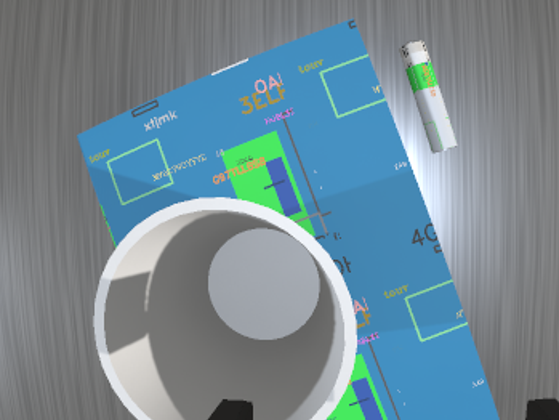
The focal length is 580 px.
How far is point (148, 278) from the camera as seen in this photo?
166 millimetres

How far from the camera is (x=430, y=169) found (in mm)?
224

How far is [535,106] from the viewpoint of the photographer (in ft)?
0.71

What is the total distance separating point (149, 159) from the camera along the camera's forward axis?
0.22m

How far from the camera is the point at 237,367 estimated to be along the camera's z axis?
190mm

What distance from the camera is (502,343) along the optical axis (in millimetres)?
223

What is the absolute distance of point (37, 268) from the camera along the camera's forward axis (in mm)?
248

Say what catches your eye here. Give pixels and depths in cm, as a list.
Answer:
- cup [225, 323]: 21.6 cm
- battery [428, 96]: 21.2 cm
- book [362, 209]: 21.2 cm

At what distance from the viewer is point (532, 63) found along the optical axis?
21.6 cm
